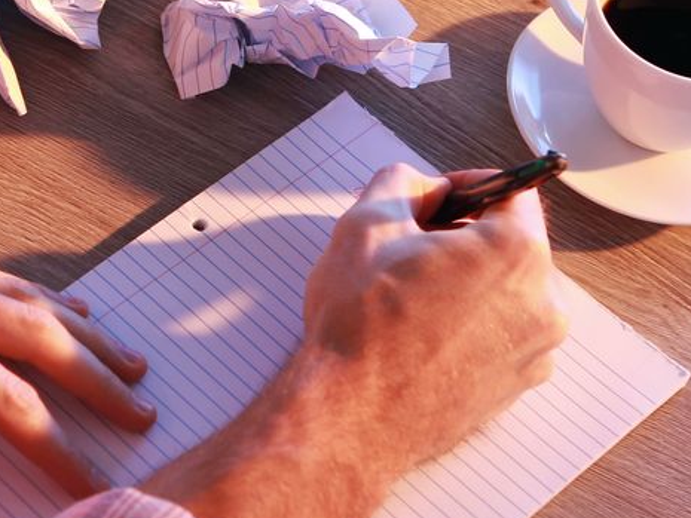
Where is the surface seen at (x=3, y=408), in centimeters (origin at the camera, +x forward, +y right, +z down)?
(66, -19, 8)

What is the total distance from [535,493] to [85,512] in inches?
10.8

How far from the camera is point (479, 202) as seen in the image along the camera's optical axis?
759mm

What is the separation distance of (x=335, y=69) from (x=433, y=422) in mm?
283

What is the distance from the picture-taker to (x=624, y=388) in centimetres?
77

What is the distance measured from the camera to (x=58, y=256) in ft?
2.50

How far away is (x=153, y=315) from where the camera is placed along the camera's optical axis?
74 centimetres

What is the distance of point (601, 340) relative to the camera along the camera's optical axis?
2.57 ft

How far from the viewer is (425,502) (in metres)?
0.71

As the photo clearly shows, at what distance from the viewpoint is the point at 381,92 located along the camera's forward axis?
858mm

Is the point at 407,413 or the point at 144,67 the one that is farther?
the point at 144,67

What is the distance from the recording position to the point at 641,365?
0.78 m

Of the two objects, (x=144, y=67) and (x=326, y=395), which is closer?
(x=326, y=395)

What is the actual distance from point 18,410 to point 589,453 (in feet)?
1.11

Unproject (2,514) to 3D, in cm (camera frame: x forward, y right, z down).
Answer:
(67, -19, 14)

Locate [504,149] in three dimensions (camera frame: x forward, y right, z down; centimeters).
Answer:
(85, 11, -8)

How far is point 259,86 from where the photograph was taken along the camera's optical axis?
0.85m

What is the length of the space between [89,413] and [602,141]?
39cm

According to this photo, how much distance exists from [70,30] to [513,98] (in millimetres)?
307

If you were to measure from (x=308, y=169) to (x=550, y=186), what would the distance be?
0.54ft
